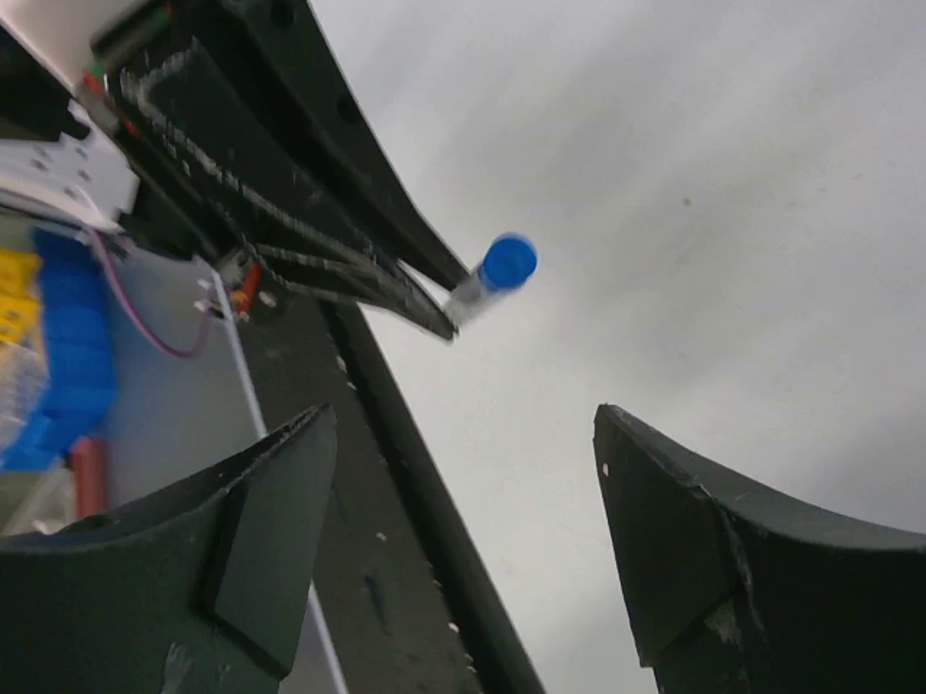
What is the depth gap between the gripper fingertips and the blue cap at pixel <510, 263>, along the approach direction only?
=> The blue cap at pixel <510, 263> is 3 cm ahead.
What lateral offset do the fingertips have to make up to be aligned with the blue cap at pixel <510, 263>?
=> It comes to 1 cm to the right.
